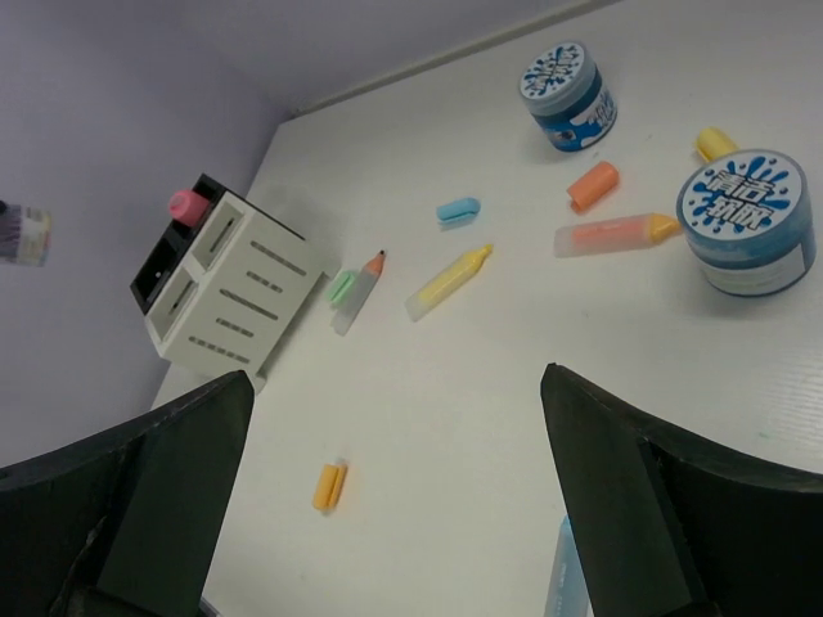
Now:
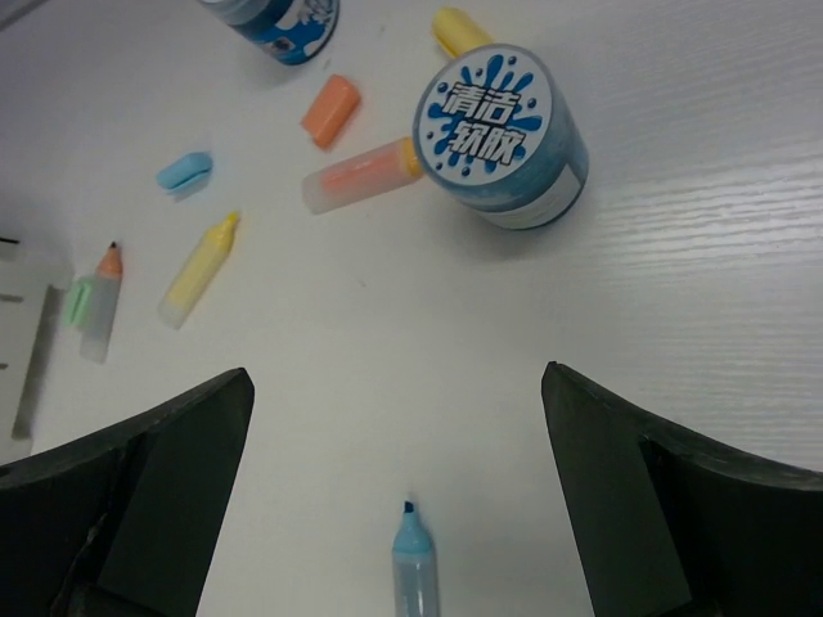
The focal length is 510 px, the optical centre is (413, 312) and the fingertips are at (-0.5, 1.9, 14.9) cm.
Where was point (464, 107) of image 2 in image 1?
[725, 187]
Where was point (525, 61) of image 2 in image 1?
[783, 162]
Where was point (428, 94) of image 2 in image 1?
[696, 176]
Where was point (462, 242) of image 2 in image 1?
[683, 299]
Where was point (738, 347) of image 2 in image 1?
out of view
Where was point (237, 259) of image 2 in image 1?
[481, 279]
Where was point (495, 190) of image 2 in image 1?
[738, 247]
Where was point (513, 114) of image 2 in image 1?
[766, 196]
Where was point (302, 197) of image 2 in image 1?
[553, 242]
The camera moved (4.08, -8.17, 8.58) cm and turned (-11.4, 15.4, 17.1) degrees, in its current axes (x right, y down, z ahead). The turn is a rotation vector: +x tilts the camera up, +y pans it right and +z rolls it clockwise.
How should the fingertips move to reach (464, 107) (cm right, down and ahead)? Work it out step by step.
Match in image 1: (725, 187)
Lens distortion: small
Corrected for the turn = (725, 187) rotated by (11.4, -15.4, -17.1) degrees = (517, 27)
Disparity in y = 27 - 107 = -80 px
Pixels from centre = 27 - 312 = -285 px
Depth = (focal length · move down - pixels from centre · move ahead) / disparity = (510 · (-8.17) - (-285) · 8.58) / (-80) = (-4166.7 - (-2445.3)) / (-80) = -1721.4 / (-80) = 21.5 cm
Right of the camera = (x - centre x) · depth / focal length = (464 - 413) · 21.5 / 510 = 2.1 cm
Down from the camera = (y - centre y) · depth / focal length = (107 - 312) · 21.5 / 510 = -8.6 cm
Offset = (right, down, depth) - fingertips = (2.1, -8.6, 21.5) - (-0.5, 1.9, 14.9) = (2.6, -10.5, 6.6) cm
Between the fingers? no
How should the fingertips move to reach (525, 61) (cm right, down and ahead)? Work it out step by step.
Match in image 1: (783, 162)
Lens distortion: small
Corrected for the turn = (783, 162) rotated by (11.4, -15.4, -17.1) degrees = (560, -9)
Disparity in y = -9 - 61 = -70 px
Pixels from centre = -9 - 312 = -321 px
Depth = (focal length · move down - pixels from centre · move ahead) / disparity = (510 · (-8.17) - (-321) · 8.58) / (-70) = (-4166.7 - (-2754.18)) / (-70) = -1412.52 / (-70) = 20.2 cm
Right of the camera = (x - centre x) · depth / focal length = (525 - 413) · 20.2 / 510 = 4.4 cm
Down from the camera = (y - centre y) · depth / focal length = (61 - 312) · 20.2 / 510 = -9.9 cm
Offset = (right, down, depth) - fingertips = (4.4, -9.9, 20.2) - (-0.5, 1.9, 14.9) = (4.9, -11.8, 5.3) cm
Between the fingers? no
